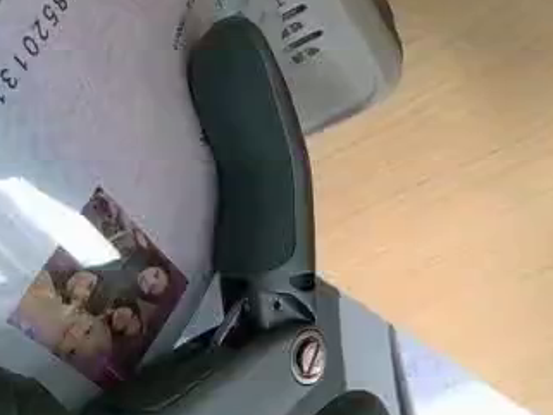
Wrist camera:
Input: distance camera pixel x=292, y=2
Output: Maybe 0.147 meters.
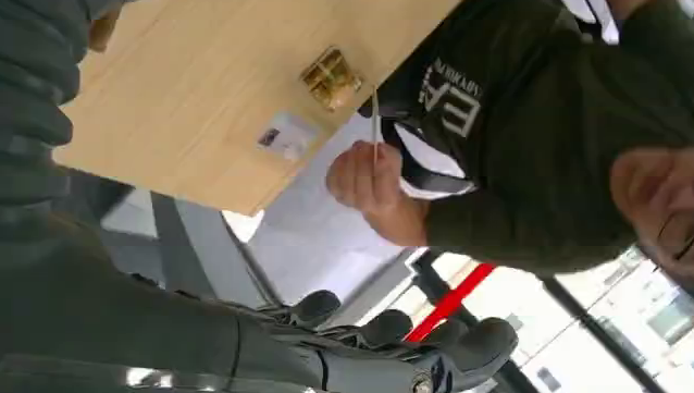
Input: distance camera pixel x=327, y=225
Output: Maybe 2.572 meters.
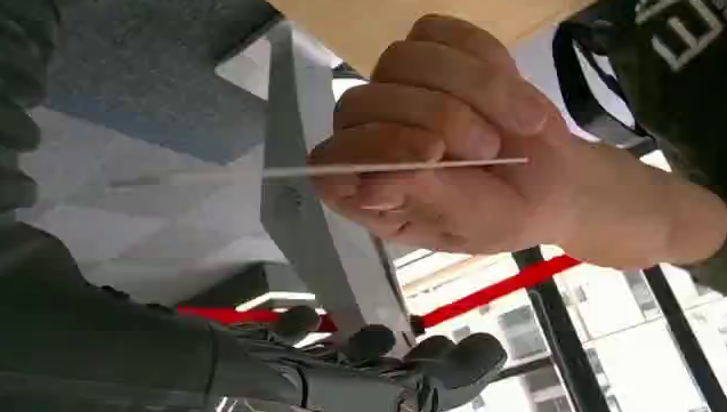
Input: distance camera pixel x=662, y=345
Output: Maybe 3.081 meters.
